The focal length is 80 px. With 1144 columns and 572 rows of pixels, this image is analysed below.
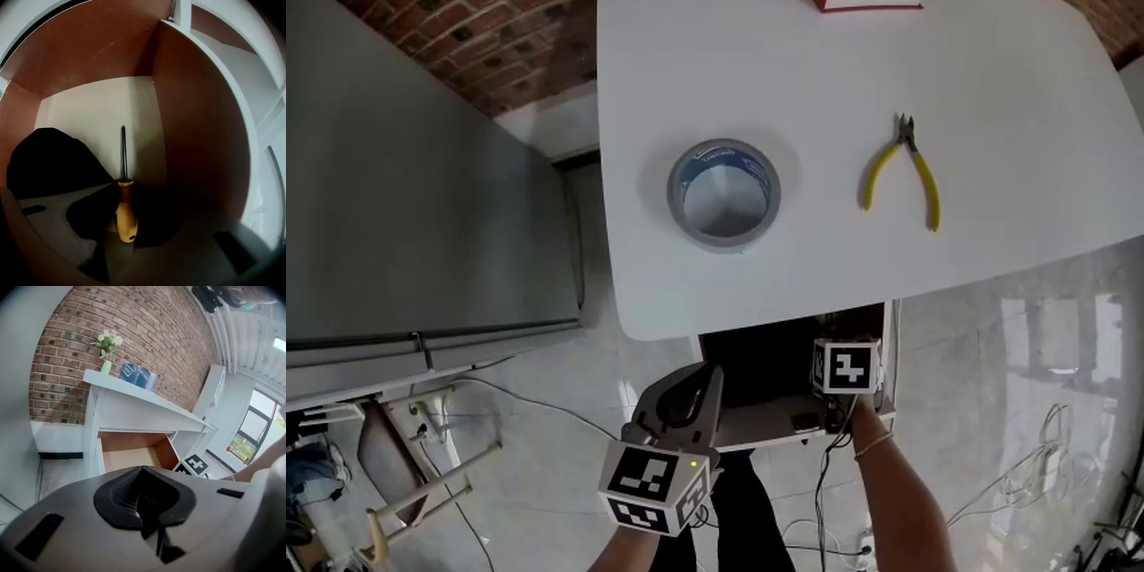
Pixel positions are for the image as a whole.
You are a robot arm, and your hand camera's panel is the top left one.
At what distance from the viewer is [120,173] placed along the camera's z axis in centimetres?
11.0

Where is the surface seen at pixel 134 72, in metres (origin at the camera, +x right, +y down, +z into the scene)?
(-0.010, -0.124, 0.124)

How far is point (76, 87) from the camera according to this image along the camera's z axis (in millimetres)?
118

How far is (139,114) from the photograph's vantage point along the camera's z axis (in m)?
0.124

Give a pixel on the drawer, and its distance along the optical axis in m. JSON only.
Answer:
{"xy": [198, 145], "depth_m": 0.058}

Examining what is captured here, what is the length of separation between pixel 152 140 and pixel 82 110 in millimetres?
126

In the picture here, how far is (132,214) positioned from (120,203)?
0.081 ft

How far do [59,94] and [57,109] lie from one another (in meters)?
0.044

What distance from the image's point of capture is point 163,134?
0.404ft

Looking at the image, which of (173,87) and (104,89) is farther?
(104,89)

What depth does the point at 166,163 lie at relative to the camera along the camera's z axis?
0.395 ft

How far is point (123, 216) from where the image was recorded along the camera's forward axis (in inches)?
3.79

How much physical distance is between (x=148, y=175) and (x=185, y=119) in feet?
0.277

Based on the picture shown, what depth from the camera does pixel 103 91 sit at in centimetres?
12.3

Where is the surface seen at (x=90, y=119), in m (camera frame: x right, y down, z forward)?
(-0.082, -0.037, 0.114)

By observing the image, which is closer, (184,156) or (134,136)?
(184,156)

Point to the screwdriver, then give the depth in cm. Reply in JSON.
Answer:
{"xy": [126, 208], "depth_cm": 9.9}

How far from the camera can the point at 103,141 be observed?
0.370 feet
